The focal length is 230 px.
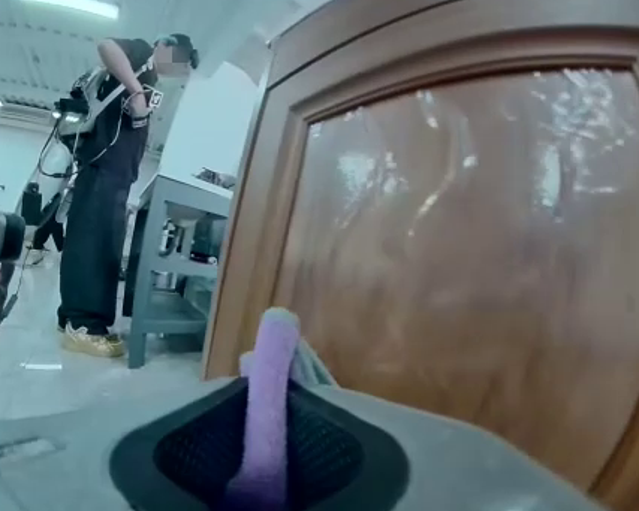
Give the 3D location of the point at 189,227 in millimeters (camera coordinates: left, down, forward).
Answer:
(774, -177, 1204)

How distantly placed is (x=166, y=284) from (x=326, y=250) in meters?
1.69

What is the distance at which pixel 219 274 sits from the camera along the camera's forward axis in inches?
6.76

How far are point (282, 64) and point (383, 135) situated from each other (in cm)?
13.7

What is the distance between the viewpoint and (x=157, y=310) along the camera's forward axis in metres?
0.84

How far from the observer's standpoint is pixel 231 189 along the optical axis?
225.2 cm

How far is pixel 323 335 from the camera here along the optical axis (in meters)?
0.11

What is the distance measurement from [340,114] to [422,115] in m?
0.05

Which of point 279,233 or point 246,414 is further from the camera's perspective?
point 279,233

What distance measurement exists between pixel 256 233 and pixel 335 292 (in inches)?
2.78

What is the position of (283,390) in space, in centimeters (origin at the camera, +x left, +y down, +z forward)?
(1.2, 5.0, 7.5)

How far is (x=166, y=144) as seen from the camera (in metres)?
2.10

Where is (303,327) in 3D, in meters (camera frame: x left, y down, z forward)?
(0.008, 0.039, 0.119)

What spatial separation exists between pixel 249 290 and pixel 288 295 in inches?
1.24

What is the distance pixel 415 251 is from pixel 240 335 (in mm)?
120

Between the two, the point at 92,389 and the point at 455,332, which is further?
the point at 92,389

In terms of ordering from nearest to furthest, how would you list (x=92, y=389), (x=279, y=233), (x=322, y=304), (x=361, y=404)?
(x=361, y=404) → (x=322, y=304) → (x=279, y=233) → (x=92, y=389)

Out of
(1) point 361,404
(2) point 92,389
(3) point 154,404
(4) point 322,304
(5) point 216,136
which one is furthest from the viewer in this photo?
(5) point 216,136

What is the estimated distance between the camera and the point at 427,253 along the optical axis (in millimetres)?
88

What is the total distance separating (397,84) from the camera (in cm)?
10.3

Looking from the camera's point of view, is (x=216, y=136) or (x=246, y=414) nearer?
(x=246, y=414)

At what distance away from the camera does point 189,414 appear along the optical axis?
0.06 m

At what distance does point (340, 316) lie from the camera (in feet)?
0.35
